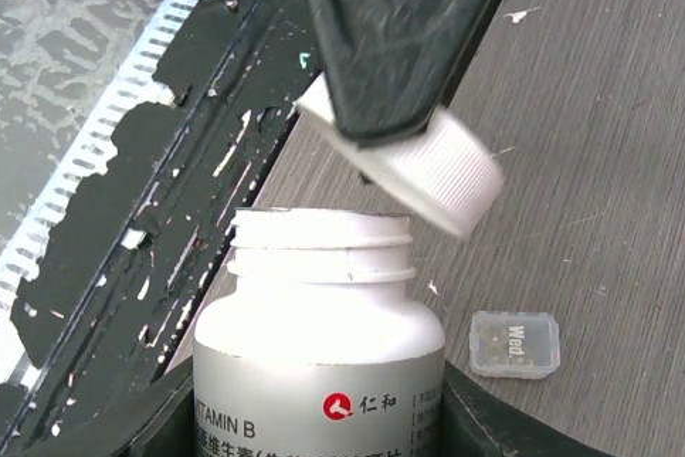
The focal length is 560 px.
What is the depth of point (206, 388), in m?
0.10
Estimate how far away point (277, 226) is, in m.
0.10
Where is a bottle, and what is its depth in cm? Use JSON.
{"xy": [319, 361], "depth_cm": 9.0}
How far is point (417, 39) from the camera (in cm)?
7.6
